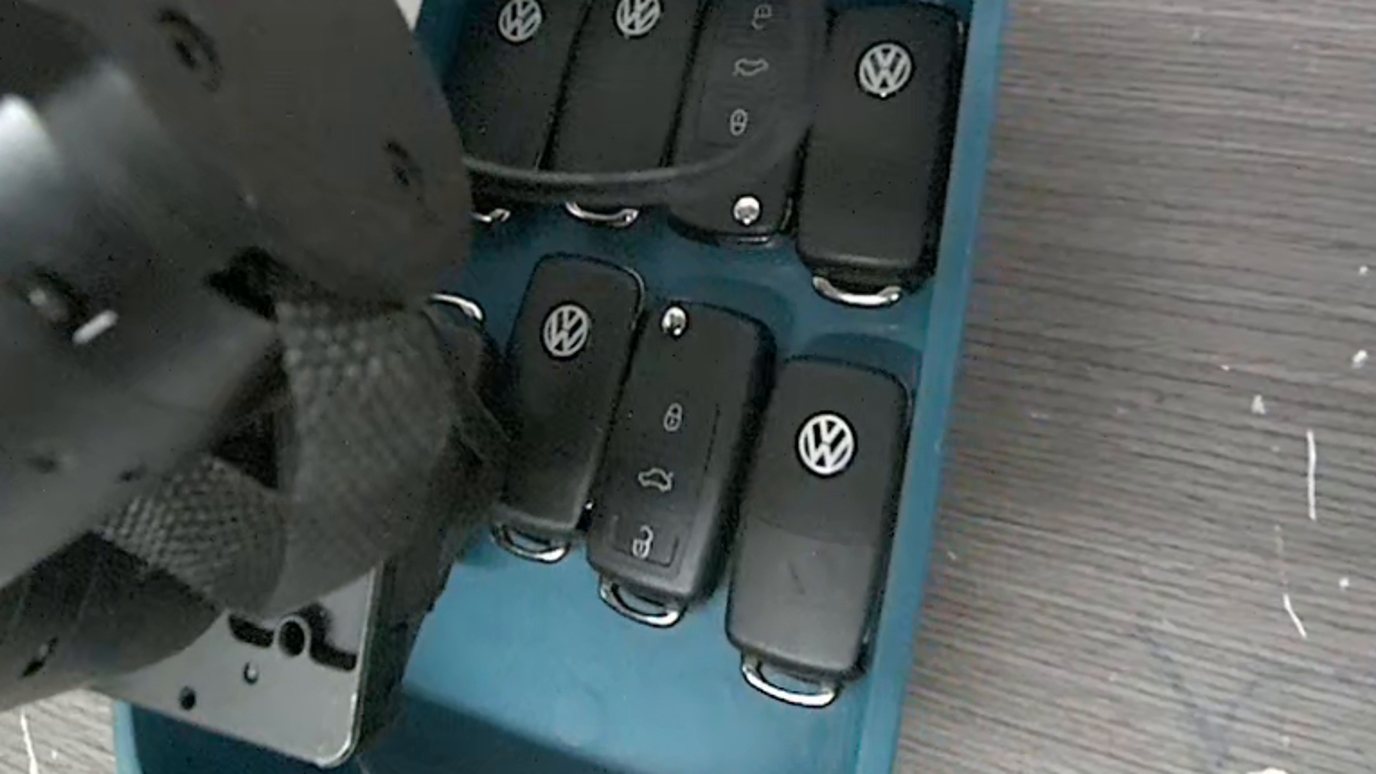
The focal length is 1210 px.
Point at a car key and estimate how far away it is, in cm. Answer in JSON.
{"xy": [707, 355], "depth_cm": 27.8}
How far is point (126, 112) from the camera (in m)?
0.078
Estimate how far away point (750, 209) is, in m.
0.287
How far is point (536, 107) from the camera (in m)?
0.316
